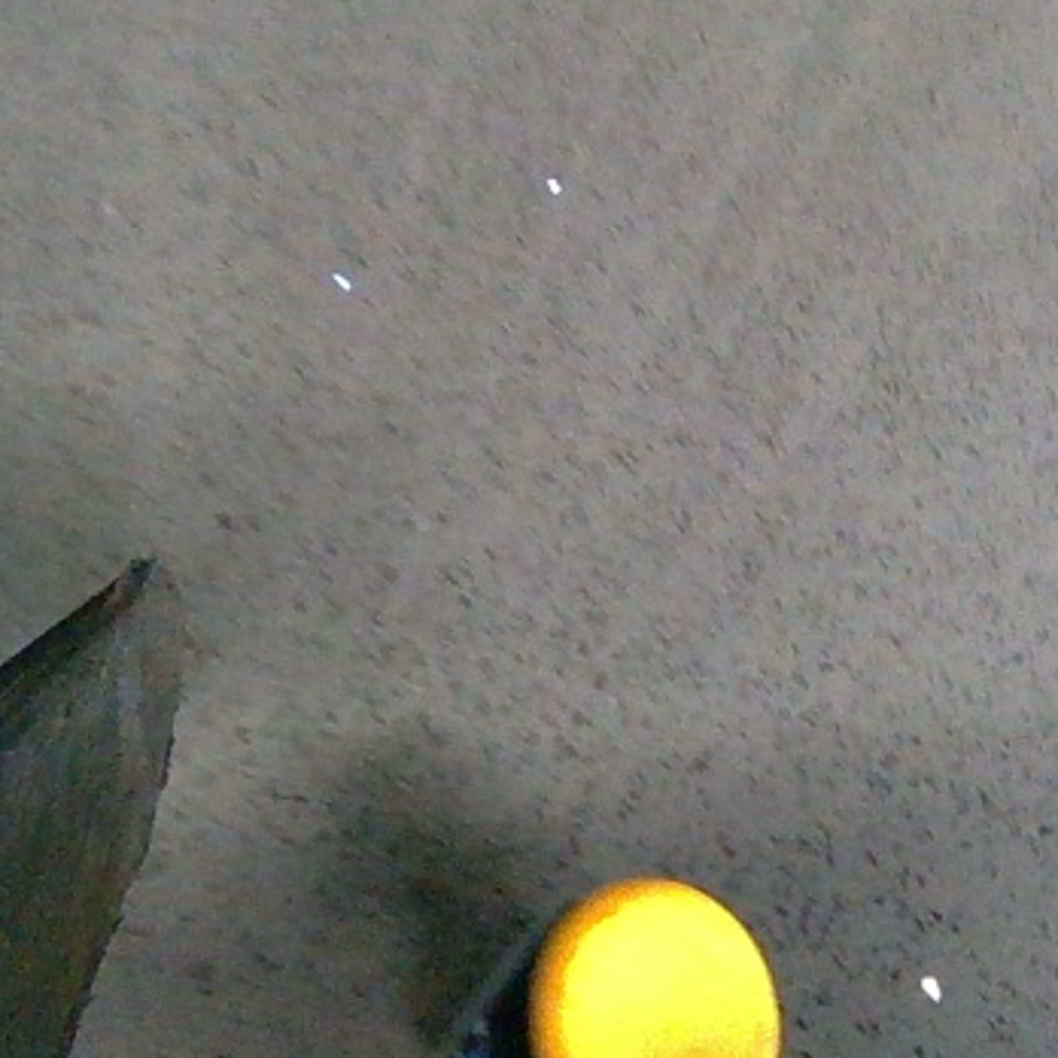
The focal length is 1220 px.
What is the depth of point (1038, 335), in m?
0.375
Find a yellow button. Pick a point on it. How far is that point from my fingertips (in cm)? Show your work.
Where the fingertips would meet: at (661, 611), depth ≈ 10.2 cm
Yellow button: at (655, 977), depth ≈ 17.1 cm
Forward = object depth − fingertip depth = 17.1 − 10.2 = 6.9 cm
Right of the fingertips ≈ 0.5 cm
Down from the fingertips ≈ 6.7 cm
Distance = √(forward² + right² + down²) = √(6.9² + 0.5² + 6.7²) = 9.6 cm
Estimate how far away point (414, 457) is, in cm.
29.1
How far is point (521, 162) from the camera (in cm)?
35.8
